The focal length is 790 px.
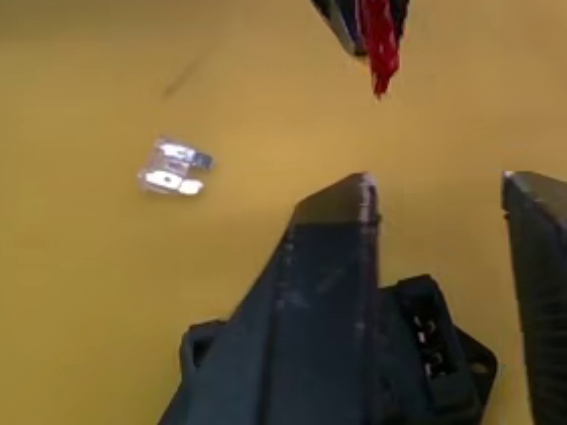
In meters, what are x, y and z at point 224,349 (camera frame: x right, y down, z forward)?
(-0.005, 0.012, 0.070)

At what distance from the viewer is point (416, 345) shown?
177mm

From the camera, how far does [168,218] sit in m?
0.228

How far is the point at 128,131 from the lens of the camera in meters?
0.246

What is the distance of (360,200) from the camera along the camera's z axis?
0.086 m

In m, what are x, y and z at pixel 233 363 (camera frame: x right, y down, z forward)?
(-0.004, 0.013, 0.069)

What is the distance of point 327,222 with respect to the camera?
8.2 centimetres

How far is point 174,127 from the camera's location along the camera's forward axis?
9.64 inches

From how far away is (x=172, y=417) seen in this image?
7.46 inches

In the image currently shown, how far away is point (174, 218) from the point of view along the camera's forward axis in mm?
228

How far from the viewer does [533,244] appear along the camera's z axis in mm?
84

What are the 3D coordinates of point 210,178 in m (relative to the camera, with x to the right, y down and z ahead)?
(-0.020, -0.010, 0.234)
